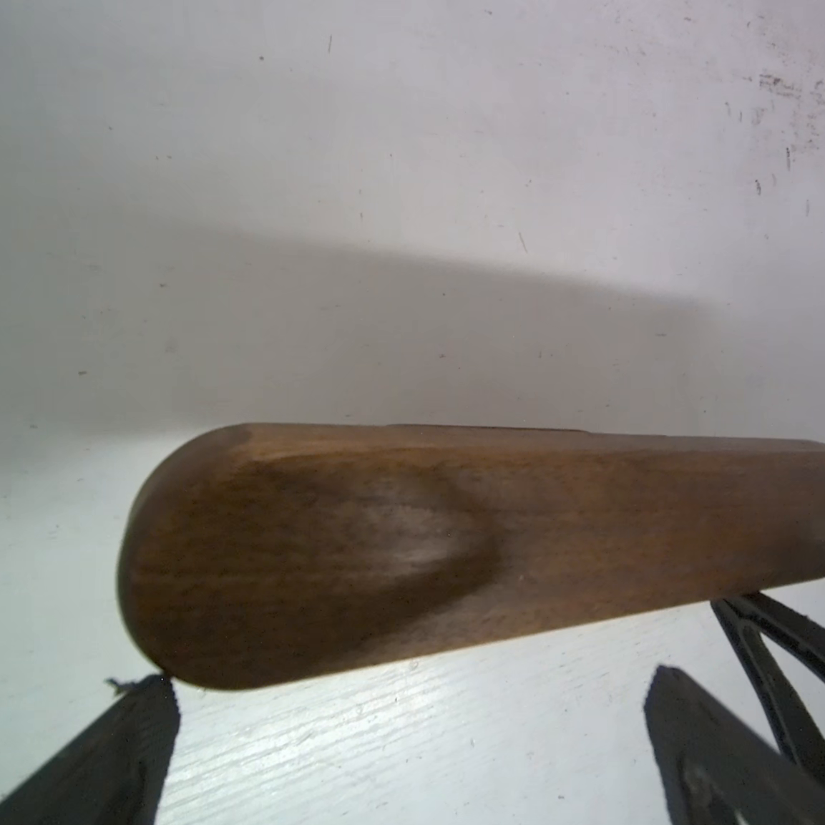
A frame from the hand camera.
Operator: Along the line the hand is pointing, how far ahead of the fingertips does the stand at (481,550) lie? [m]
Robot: 0.022 m
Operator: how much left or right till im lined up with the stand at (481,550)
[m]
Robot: Right by 0.015 m
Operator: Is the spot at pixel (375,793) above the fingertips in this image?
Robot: No
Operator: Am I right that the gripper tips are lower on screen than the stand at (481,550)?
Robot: Yes
